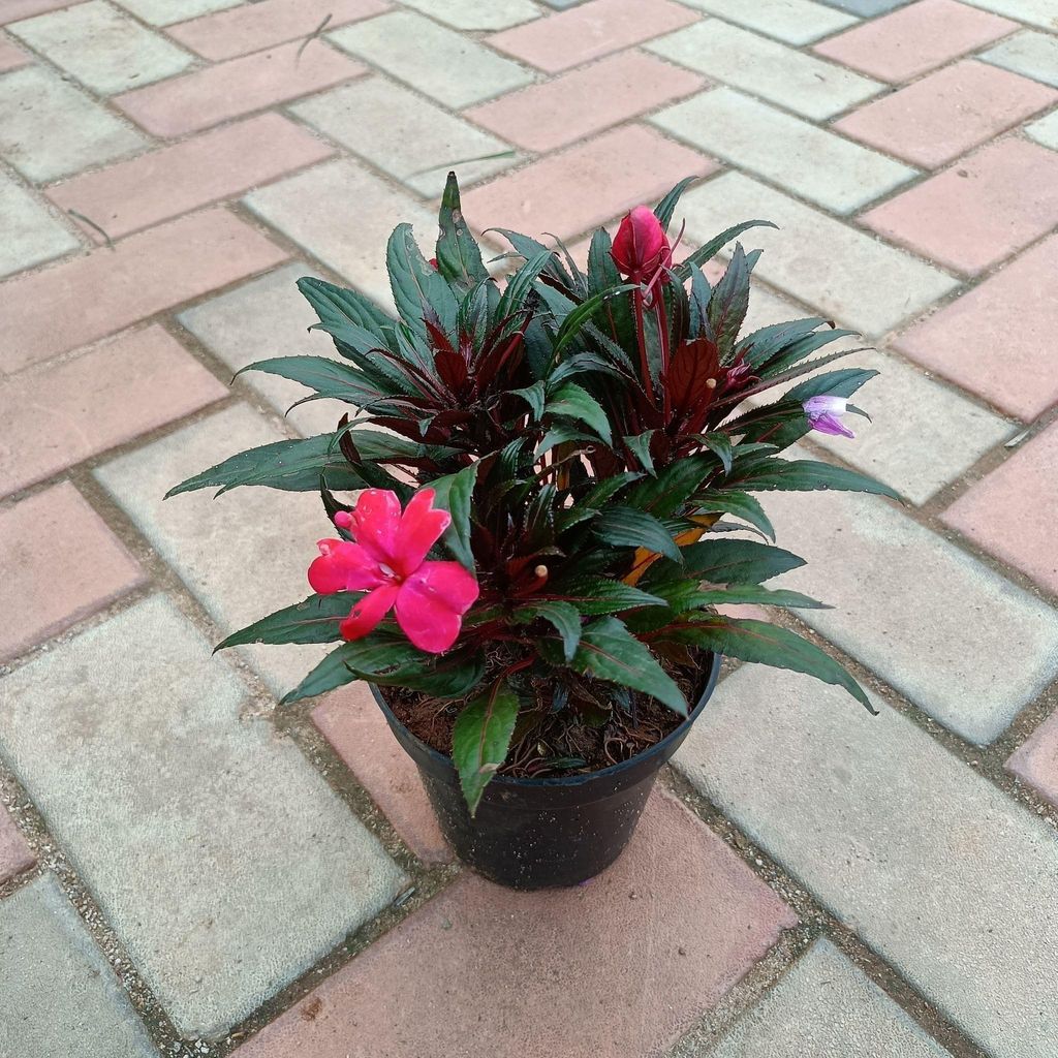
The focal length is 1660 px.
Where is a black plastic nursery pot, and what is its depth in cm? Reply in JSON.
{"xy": [542, 809], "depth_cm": 70.7}
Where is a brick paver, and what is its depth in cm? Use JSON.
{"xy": [189, 175], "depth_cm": 123.9}
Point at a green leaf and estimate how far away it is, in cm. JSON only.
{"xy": [277, 468], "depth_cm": 65.3}
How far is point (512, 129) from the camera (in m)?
1.297
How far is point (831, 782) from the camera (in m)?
0.831
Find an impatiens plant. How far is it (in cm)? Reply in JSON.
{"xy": [548, 488], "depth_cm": 63.0}
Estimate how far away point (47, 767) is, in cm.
83.3
